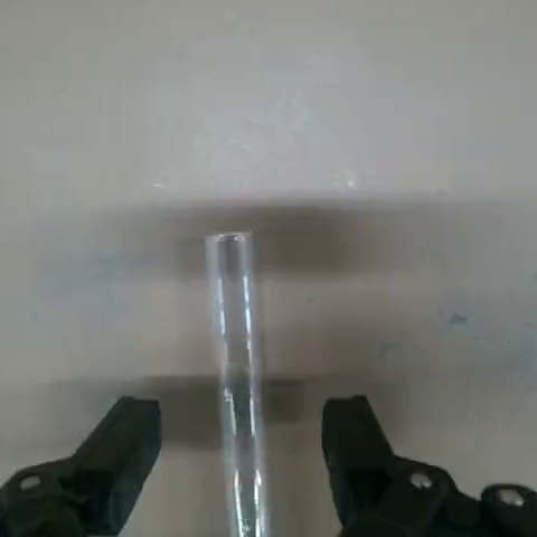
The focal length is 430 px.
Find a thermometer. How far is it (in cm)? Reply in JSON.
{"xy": [238, 374], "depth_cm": 18.2}
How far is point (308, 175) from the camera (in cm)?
16.8
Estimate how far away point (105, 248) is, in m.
0.175
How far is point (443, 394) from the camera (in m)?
0.182
